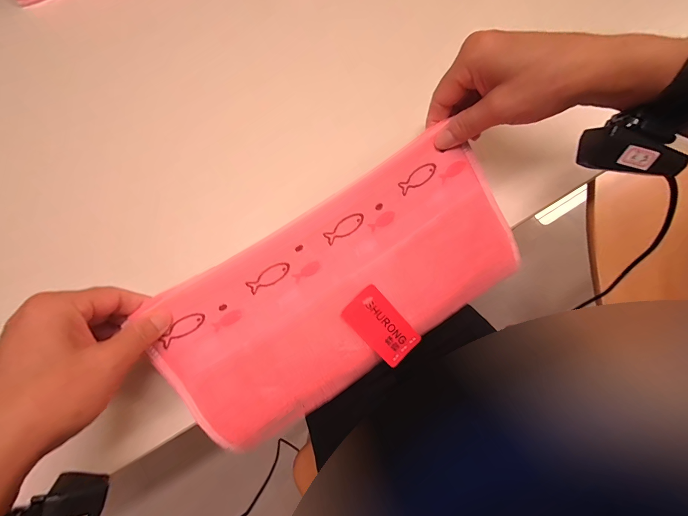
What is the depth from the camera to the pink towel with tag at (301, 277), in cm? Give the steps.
Edges: (176, 392), (494, 196)
Physical span across the view: about 35.0 cm
Apparent span = sqrt((494 - 176)^2 + (392 - 196)^2) = 374 px
Focal length: about 320 px
Depth = focal length * physical span / apparent span = 320 * 35.0 / 374 = 29.9 cm
